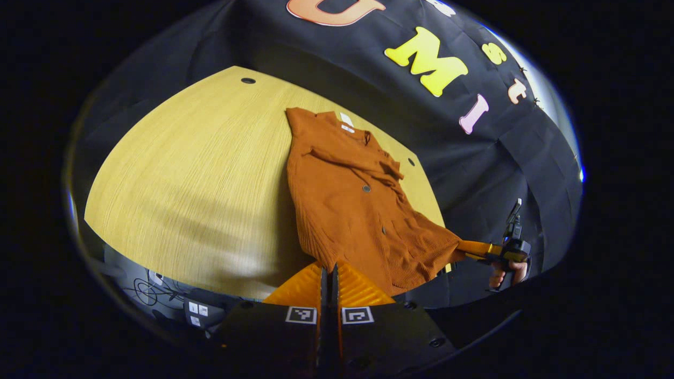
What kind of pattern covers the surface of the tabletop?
The tabletop has a pale wood-grain pattern.

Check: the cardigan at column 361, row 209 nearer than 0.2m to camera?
no

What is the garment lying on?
The garment is lying on the table.

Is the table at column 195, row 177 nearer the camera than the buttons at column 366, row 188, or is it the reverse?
table

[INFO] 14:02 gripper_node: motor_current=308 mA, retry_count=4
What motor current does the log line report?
308 mA

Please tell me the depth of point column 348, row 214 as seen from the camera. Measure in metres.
0.325

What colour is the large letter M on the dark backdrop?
The letter M is yellow.

